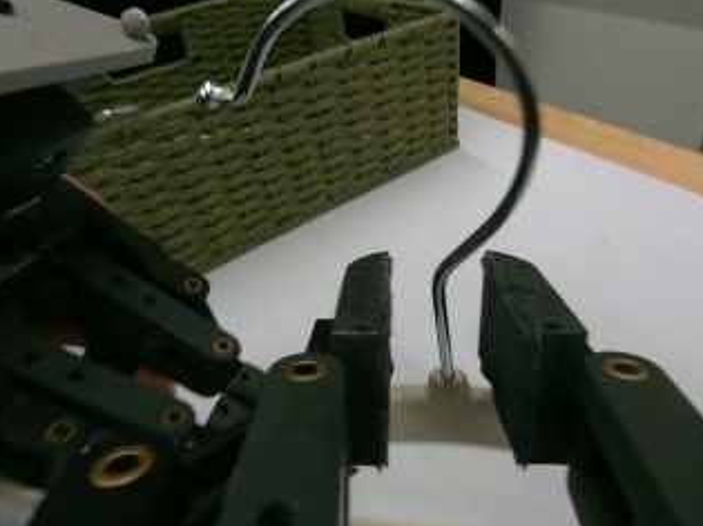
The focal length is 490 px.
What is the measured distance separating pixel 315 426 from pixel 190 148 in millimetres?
290

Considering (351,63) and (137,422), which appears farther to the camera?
(351,63)

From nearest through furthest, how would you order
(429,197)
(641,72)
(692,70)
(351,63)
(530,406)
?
1. (530,406)
2. (351,63)
3. (429,197)
4. (692,70)
5. (641,72)

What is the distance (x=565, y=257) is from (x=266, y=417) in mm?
297

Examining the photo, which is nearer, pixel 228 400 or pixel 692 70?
pixel 228 400

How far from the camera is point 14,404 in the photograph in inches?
4.33

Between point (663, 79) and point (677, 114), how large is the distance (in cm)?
10.5

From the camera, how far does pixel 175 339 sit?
0.14 metres

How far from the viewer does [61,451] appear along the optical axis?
0.11 meters

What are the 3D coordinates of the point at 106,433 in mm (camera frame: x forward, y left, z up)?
(118, 57, -40)

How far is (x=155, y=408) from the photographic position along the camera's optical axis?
12.7 cm

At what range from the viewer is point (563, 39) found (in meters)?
1.39

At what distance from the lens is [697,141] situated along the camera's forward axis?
4.062 feet

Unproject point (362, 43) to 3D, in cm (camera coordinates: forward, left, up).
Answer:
(34.5, -0.9, 15.7)

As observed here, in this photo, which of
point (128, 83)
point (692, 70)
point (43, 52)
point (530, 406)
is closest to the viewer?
point (530, 406)

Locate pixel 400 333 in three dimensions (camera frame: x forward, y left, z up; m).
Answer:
(0.290, -0.030, -0.042)

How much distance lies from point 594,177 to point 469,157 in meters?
0.11

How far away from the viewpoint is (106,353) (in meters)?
0.15

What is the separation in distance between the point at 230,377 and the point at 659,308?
249 millimetres

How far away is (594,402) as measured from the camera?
0.06 m

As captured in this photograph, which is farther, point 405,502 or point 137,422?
point 405,502

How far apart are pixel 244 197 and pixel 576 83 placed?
1.41 metres

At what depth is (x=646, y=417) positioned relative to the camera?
55 mm
